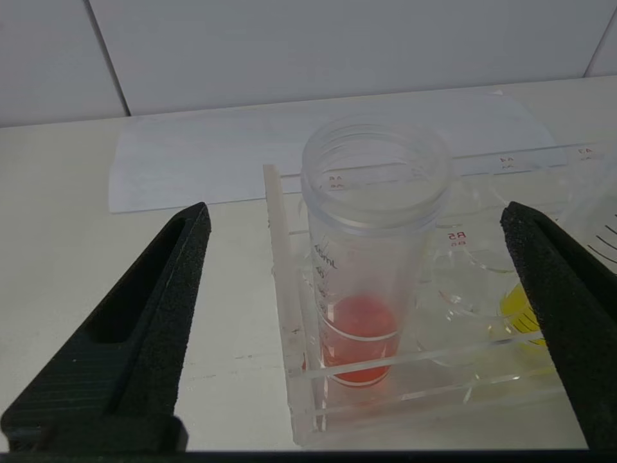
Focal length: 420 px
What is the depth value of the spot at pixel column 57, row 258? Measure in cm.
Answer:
23.4 centimeters
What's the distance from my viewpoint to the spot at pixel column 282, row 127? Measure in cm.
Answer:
31.2 centimeters
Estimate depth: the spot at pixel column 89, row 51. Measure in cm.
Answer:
29.6 centimeters
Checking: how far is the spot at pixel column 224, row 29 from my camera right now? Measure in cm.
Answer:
29.8 centimeters
